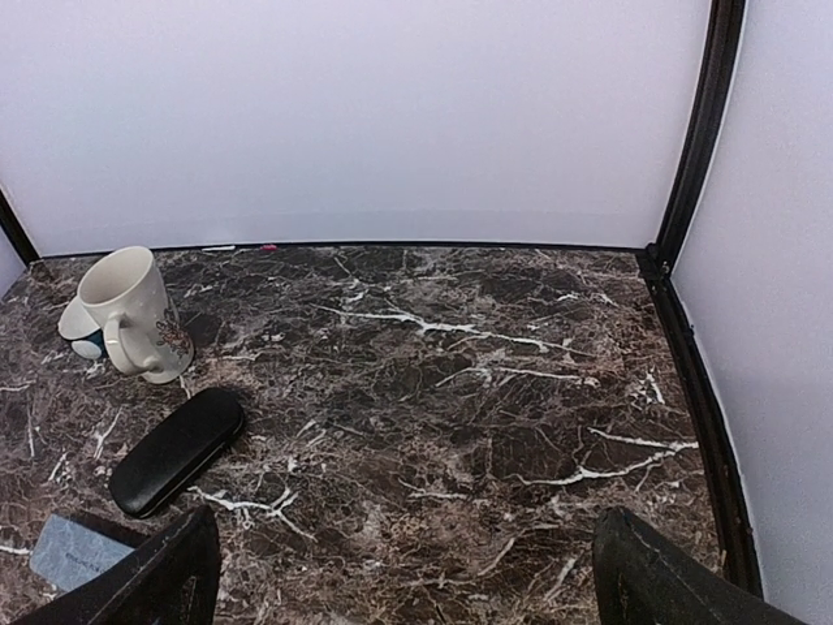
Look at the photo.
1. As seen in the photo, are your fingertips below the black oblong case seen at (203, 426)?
Yes.
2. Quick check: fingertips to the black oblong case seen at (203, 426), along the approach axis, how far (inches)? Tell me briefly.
9.2 inches from the fingertips.
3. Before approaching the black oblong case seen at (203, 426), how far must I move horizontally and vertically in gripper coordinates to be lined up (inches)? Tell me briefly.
You'd move 7.4 inches left and 6.8 inches down.
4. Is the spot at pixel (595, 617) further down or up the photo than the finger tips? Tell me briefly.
In the photo, the spot at pixel (595, 617) appears further down.
